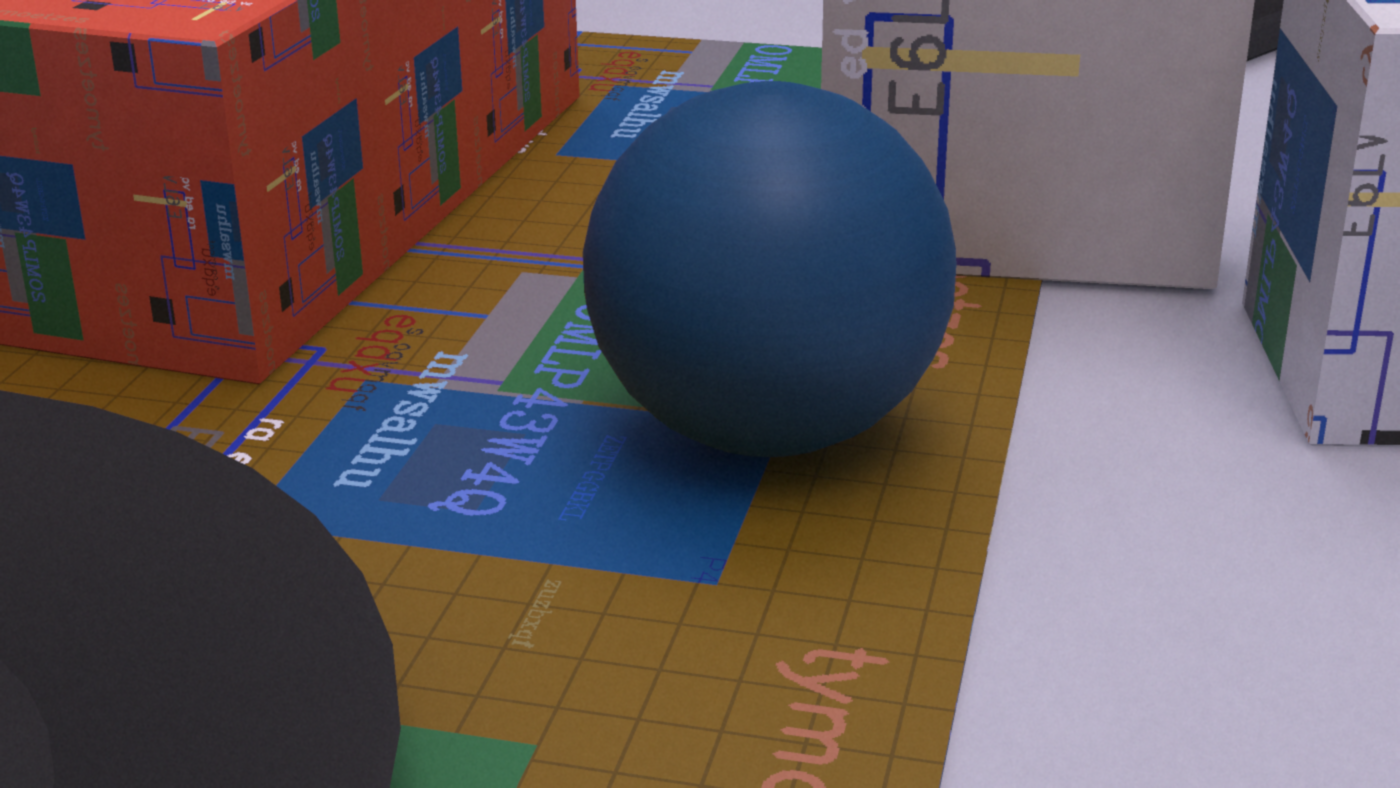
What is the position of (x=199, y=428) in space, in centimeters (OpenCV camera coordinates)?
(-9.5, 0.7, 36.5)

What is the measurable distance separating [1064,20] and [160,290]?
0.618 feet

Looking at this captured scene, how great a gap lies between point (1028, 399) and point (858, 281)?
7.4 cm

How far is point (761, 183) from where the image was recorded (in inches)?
12.41

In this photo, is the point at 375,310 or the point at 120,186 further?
the point at 375,310

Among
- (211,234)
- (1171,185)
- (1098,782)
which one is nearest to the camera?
(1098,782)

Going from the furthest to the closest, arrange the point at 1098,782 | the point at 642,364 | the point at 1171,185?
the point at 1171,185
the point at 642,364
the point at 1098,782

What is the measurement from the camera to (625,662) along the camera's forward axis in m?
0.298

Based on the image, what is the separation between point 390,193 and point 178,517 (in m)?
0.131

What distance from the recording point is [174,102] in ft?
1.166

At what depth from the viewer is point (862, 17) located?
0.399 meters

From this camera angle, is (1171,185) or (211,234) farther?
(1171,185)

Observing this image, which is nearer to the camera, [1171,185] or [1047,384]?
[1047,384]

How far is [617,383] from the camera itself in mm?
380

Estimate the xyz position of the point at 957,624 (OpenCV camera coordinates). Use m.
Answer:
(0.041, 0.037, 0.307)

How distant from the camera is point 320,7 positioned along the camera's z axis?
38.2 cm

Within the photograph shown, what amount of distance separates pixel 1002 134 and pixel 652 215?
11.4 centimetres

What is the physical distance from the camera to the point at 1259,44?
554mm

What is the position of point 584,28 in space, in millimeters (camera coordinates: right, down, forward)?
(-35, -111, 588)

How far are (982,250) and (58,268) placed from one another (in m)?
0.192

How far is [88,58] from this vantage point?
1.171ft

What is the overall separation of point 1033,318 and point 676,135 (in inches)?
4.37

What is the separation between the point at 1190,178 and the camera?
1.328 feet
